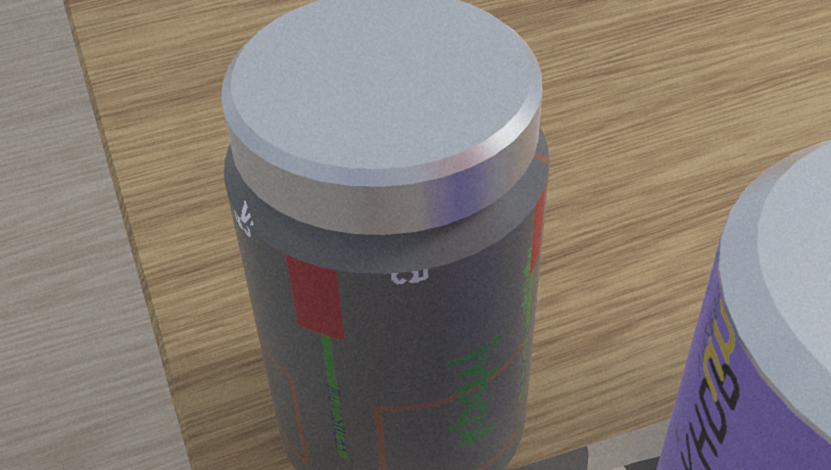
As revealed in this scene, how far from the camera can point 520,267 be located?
0.19m

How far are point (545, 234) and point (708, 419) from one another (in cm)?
16.7

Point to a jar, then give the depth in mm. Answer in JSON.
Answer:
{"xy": [390, 229], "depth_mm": 166}

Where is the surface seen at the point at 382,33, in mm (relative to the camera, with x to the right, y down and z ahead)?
(-6, -38, 186)

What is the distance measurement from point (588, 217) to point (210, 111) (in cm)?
13.8

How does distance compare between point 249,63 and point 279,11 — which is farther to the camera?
point 279,11

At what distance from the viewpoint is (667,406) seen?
25.6 centimetres

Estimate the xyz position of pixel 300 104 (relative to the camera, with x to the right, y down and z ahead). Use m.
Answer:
(-0.020, -0.023, 0.171)

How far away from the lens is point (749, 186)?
0.14 meters

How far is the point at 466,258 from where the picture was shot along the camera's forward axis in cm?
17.2

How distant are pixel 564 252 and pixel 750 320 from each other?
0.17m

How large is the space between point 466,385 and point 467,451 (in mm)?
25

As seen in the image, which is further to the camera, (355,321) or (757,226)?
(355,321)

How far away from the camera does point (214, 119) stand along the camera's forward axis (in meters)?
0.34

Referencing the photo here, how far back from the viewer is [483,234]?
0.17 metres

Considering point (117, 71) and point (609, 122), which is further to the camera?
point (117, 71)

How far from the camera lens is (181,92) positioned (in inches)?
14.04

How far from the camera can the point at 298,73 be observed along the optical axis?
178 millimetres
